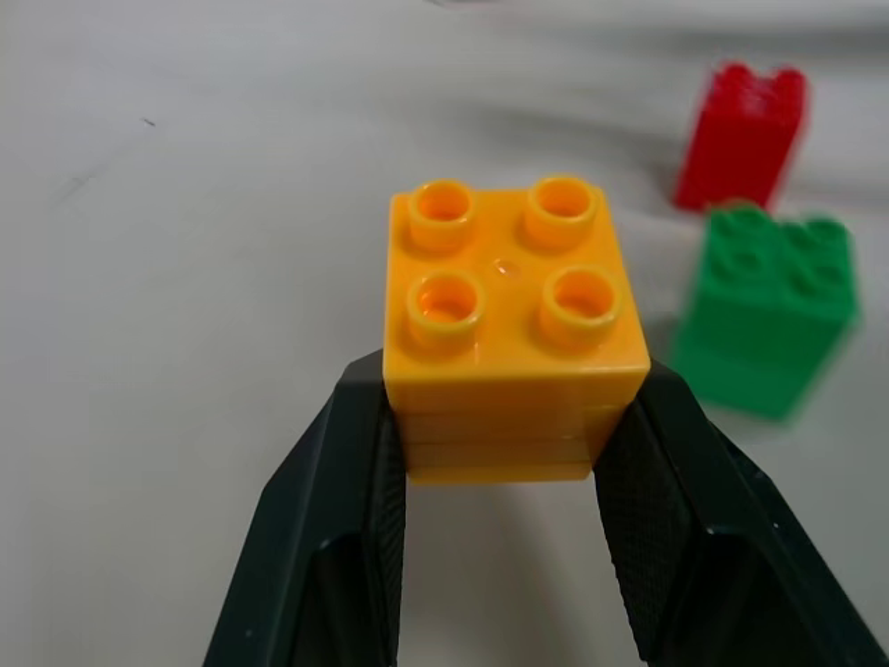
### How long is the green cube at pixel (773, 306) please?
4.5 centimeters

### Before I pick it up, is the green cube at pixel (773, 306) wider than 5.5 centimeters?
No

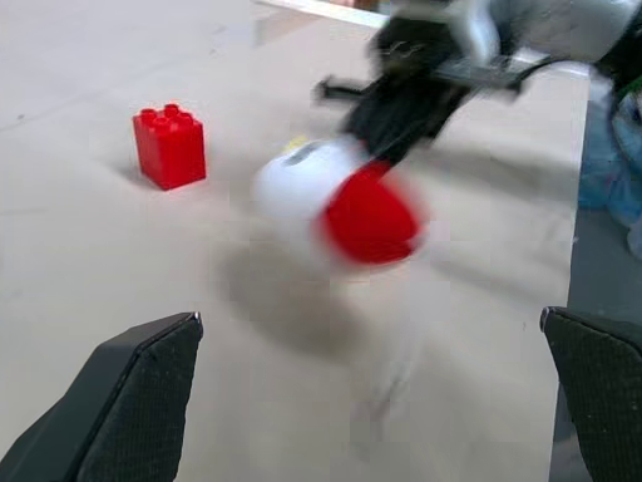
### Before I pick it up, is the red cube at pixel (169, 137) wider than 2.4 centimeters?
Yes

